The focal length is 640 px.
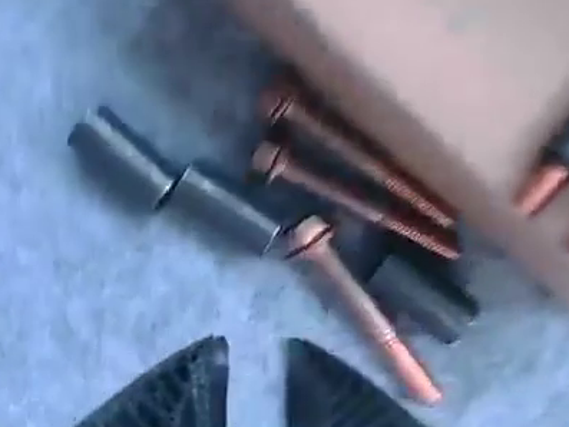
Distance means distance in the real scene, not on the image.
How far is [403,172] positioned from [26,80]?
131 millimetres

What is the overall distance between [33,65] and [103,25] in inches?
1.08

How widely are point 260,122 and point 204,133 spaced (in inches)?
0.77

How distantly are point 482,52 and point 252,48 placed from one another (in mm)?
78

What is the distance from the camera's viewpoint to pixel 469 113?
215 millimetres

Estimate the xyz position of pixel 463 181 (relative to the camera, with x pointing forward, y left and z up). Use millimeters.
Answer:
(173, -48, 9)

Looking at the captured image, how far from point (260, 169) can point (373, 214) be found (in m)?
0.039

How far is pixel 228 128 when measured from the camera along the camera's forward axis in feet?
0.734

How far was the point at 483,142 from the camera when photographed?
0.701 ft

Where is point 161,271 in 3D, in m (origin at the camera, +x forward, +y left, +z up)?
(0.222, 0.042, -0.020)

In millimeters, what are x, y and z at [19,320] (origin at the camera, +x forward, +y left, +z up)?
(223, 89, -36)

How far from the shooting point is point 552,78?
0.216m

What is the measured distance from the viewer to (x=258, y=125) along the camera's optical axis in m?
0.223

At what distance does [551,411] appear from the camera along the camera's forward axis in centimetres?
21.5

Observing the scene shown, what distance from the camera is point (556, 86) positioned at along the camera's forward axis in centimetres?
21.5

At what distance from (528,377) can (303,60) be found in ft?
0.426

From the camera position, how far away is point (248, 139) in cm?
22.3

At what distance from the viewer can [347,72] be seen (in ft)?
0.563
